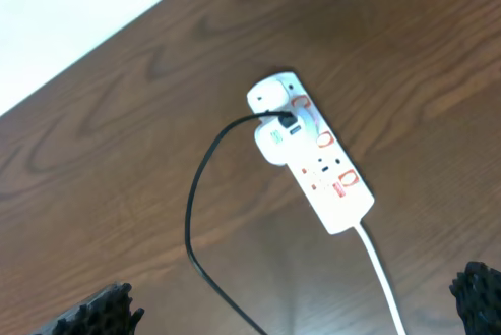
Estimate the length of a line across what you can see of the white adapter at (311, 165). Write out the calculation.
True span: about 20.6 cm
Edges: (259, 83), (351, 226)
Apparent span = sqrt((351 - 259)^2 + (226 - 83)^2) = 170 px
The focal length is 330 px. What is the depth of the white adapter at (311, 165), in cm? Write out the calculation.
Depth = focal length * true span / apparent span = 330 * 20.6 / 170 = 40.0 cm
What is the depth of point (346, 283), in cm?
39.6
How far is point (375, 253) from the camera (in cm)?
39.0
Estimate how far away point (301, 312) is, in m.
0.403
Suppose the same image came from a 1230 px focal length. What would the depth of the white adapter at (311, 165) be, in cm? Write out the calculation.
Depth = focal length * true span / apparent span = 1230 * 20.6 / 170 = 149.0 cm
